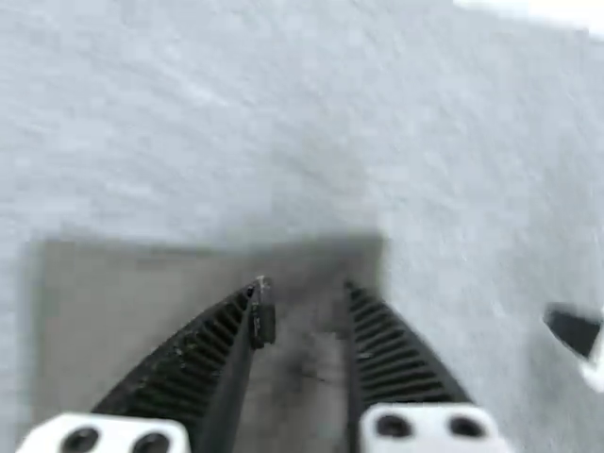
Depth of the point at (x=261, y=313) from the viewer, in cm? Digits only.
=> 12
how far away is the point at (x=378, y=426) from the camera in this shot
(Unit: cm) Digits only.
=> 7
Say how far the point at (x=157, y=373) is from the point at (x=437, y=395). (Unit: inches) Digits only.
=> 2
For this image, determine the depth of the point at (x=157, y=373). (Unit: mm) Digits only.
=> 90
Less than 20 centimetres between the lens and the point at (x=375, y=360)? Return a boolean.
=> true
